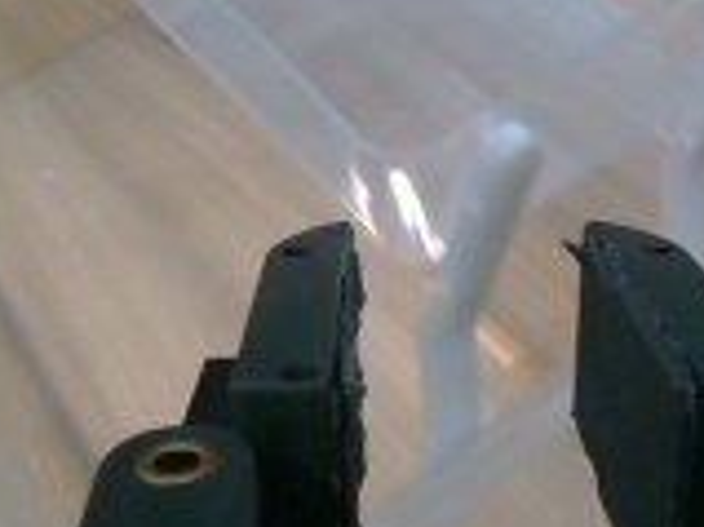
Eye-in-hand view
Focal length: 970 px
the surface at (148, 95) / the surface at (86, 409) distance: 14.6 centimeters.
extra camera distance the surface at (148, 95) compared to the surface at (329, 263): 30.1 centimeters.
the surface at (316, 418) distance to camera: 7.3 centimeters.
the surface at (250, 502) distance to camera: 6.5 centimeters.
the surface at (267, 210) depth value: 34.5 centimeters.
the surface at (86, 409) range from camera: 30.5 centimeters.
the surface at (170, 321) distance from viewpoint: 32.2 centimeters.
